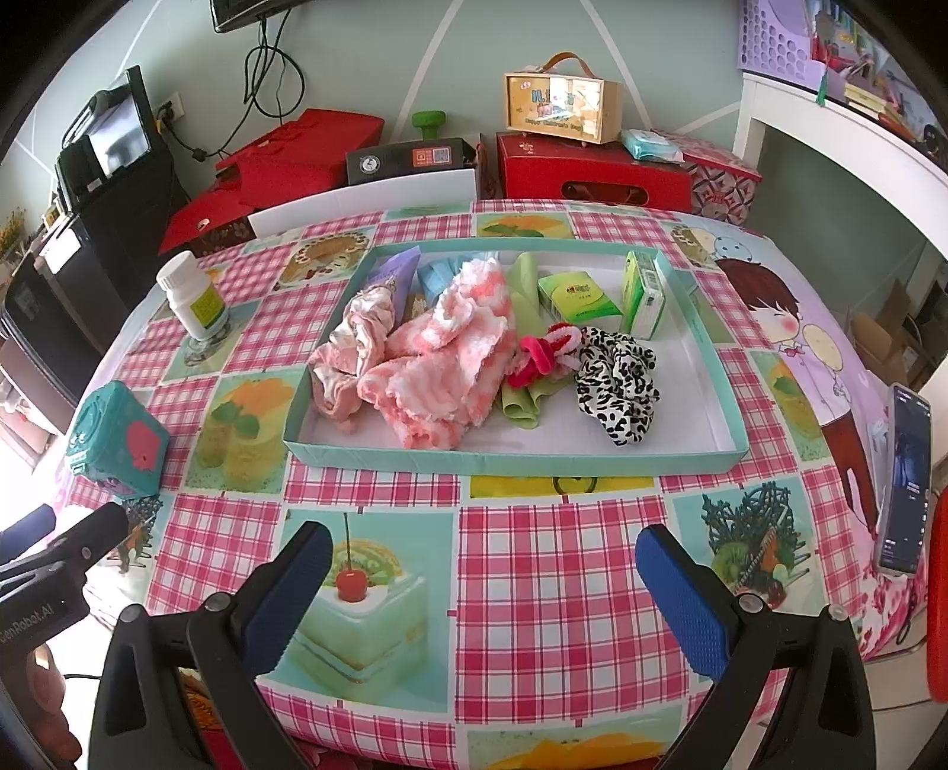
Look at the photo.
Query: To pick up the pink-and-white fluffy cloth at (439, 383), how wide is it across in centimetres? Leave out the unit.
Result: 10.6
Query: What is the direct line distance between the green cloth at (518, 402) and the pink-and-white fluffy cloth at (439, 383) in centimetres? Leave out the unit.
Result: 4.9
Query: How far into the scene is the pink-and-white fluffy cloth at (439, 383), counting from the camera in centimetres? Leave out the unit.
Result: 20.9
